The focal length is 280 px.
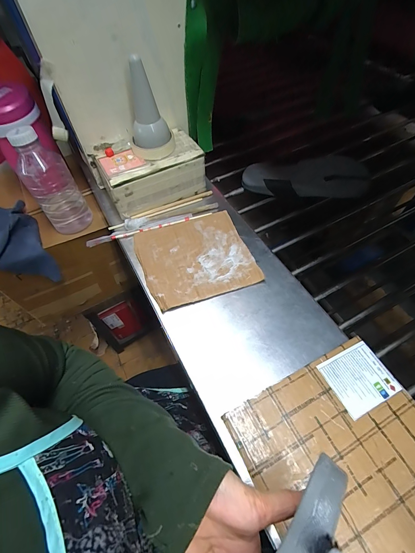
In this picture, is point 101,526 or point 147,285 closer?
point 101,526

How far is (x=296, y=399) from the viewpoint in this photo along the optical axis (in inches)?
14.69

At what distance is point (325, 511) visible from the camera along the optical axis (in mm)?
180

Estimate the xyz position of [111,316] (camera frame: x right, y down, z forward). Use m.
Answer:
(-0.355, 0.148, 1.038)

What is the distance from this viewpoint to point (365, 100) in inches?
35.15

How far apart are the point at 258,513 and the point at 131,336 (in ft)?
3.50

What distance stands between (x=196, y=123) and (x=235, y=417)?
0.61m

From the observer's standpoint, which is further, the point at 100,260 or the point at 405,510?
the point at 100,260

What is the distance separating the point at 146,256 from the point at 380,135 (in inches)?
30.06

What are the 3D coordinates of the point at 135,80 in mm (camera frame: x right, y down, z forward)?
(-127, -349, 501)

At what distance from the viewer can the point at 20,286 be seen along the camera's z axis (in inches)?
27.08

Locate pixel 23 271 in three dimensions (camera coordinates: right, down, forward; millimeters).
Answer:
(-415, -12, 635)

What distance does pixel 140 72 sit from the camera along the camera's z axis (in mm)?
476

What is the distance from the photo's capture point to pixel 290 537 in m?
0.18

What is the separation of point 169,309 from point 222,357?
0.376 ft

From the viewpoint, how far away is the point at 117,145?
0.55 metres

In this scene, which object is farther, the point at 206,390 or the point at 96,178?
the point at 96,178

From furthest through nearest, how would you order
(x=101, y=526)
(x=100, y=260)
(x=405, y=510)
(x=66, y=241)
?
(x=100, y=260) > (x=66, y=241) > (x=405, y=510) > (x=101, y=526)

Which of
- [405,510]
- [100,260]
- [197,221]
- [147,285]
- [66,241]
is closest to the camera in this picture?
[405,510]

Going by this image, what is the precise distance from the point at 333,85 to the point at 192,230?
0.65 m

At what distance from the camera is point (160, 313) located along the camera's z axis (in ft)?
1.49

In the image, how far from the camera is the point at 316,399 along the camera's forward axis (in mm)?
371

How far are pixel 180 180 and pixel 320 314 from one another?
1.189 feet
